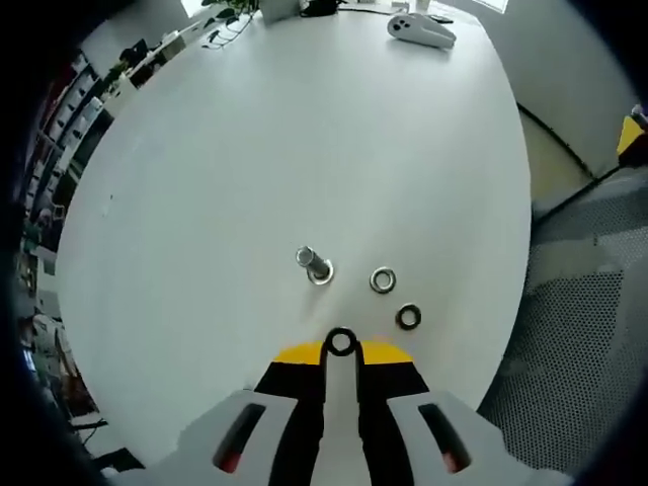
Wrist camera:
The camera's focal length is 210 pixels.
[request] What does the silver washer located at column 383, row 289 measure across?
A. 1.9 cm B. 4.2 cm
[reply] A.
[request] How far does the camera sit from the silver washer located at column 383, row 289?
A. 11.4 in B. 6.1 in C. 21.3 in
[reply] B.
